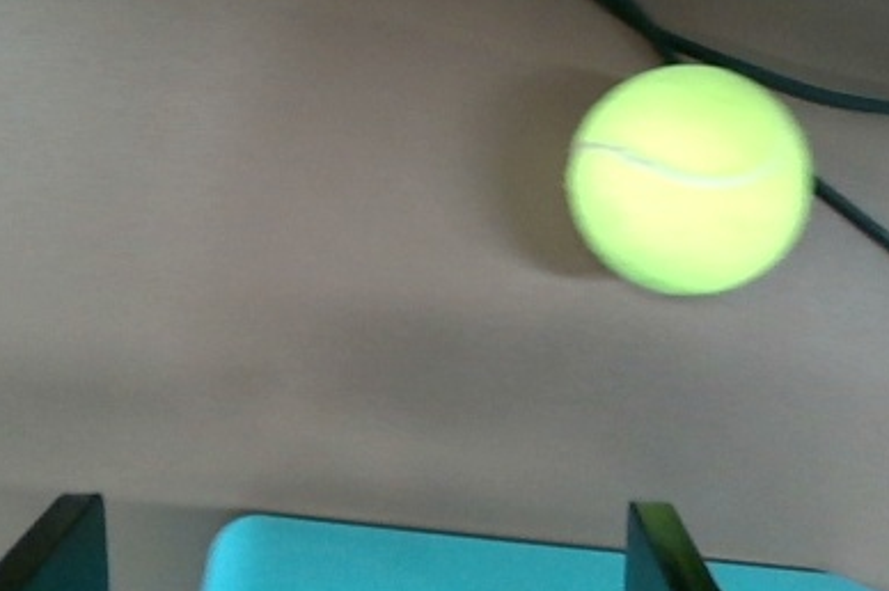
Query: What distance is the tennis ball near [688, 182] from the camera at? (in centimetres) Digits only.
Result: 23.3
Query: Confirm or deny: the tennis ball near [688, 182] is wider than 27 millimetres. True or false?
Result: true
